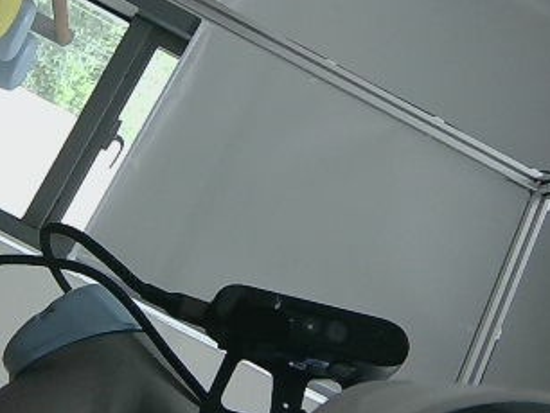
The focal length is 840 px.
Determine whether the point at [2, 24] is positioned at a distance of less than 1 meter from the camera.
[A] Yes [B] No
A
What's the distance to the point at [532, 76] from the camera position?
[A] 1.34 meters [B] 2.91 meters [C] 0.61 meters
B
In this picture, how far from the camera is the point at [139, 88]?
[A] 2.76 meters [B] 1.38 meters
A
Depth of the point at [133, 119] from the viewer?
[A] 5.80 meters [B] 2.74 meters [C] 1.89 meters [D] 3.99 meters
B
Please compute the straight-line distance between the point at [2, 24] and the point at [532, 76].
[A] 2.56 meters [B] 1.39 meters
A
what is distance between the point at [139, 88] and the point at [178, 212]
[A] 0.48 meters [B] 0.32 meters
A
In three-dimensional space, how far apart are the point at [133, 119] and the point at [514, 18]?
[A] 1.36 meters [B] 2.30 meters [C] 3.89 meters
A
